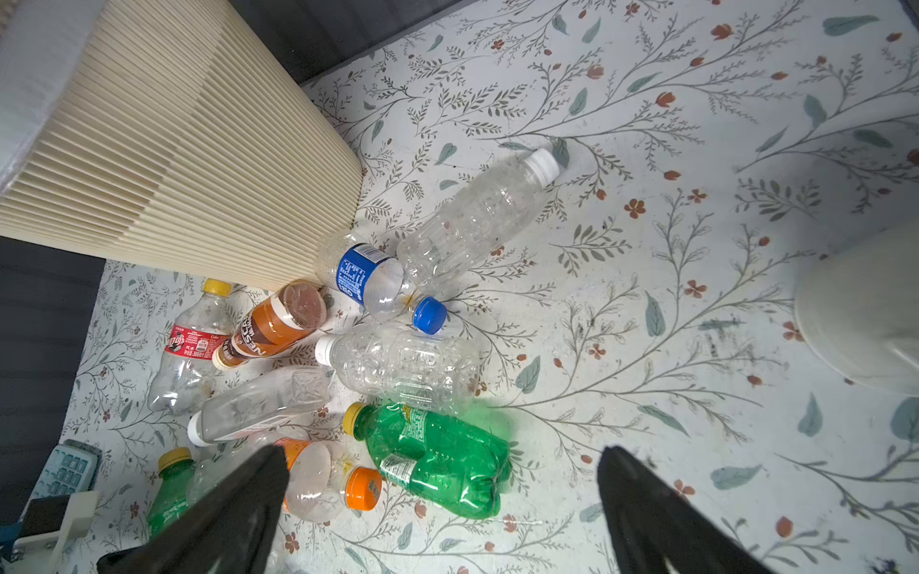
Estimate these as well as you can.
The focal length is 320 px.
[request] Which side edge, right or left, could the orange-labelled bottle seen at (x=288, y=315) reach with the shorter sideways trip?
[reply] Left
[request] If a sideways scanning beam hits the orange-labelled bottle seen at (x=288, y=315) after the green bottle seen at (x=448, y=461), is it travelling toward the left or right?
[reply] Left
